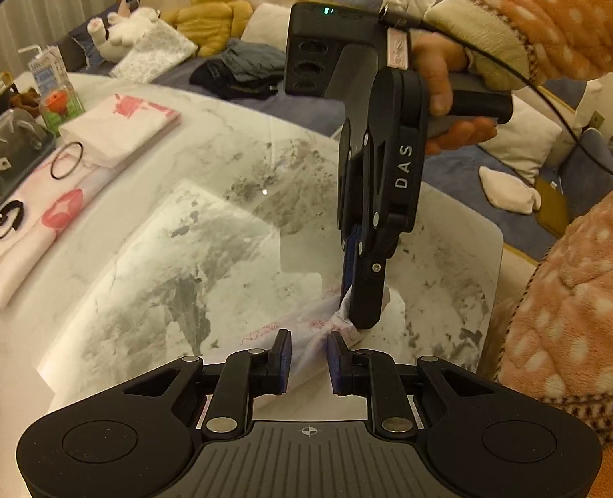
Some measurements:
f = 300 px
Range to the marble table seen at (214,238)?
228 millimeters
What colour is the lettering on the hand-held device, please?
The lettering is white.
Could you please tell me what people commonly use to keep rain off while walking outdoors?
An umbrella or a raincoat
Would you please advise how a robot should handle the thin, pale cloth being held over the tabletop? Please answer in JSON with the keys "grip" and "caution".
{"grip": "pinch a fold or edge of the cloth gently but securely", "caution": "move slowly so it does not snag, stretch or tear"}
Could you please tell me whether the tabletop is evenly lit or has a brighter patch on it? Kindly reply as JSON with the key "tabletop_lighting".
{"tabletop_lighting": "has a brighter patch"}
